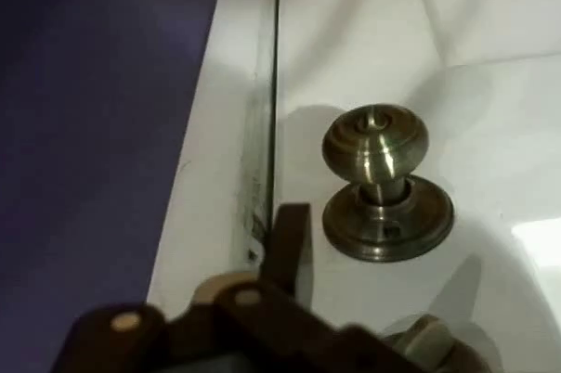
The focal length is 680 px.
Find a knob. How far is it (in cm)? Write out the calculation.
Location: (388, 214)
Edge pixels: (388, 105), (388, 261)
Size in pixels = 261 - 105 = 156 px
Physical size ≈ 7.6 cm
Depth = focal length · physical size / size in pixels = 680 · 7.6 / 156 = 33.1 cm
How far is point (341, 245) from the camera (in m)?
0.339
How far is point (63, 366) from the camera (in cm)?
9.8
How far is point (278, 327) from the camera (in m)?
0.106
